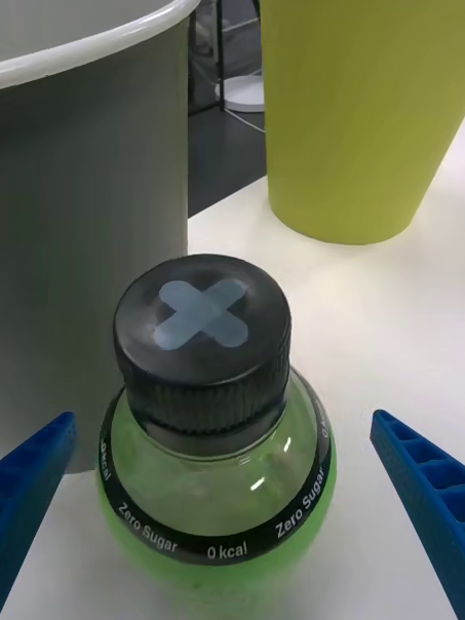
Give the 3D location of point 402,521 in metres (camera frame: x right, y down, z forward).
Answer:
(0.098, 0.122, 0.232)

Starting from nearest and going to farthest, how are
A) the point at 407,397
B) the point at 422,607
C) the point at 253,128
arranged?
1. the point at 422,607
2. the point at 407,397
3. the point at 253,128

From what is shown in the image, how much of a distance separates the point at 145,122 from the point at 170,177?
0.109 ft

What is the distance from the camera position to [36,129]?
0.097 metres

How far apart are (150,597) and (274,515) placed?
176 millimetres

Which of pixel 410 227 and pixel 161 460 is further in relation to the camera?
pixel 410 227

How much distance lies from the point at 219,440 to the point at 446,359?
28.8 cm

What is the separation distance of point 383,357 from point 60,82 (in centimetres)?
28.1

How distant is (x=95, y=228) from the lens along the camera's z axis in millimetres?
131

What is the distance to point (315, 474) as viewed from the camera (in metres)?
0.089

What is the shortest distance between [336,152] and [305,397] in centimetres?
28.3

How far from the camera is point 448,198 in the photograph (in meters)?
0.450

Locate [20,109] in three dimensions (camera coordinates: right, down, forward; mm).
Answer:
(-49, -46, 91)

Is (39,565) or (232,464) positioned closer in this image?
(232,464)

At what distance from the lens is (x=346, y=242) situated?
39.9 cm

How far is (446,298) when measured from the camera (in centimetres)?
34.9

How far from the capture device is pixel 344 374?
300 millimetres

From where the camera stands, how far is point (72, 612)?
0.679 ft

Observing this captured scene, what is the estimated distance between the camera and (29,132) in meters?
0.096

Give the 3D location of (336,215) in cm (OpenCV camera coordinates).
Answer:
(9.6, -8.8, 37.5)

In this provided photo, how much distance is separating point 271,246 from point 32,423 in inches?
10.81

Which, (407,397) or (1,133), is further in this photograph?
(407,397)

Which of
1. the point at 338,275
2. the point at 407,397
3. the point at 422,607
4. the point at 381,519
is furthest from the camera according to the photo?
the point at 338,275
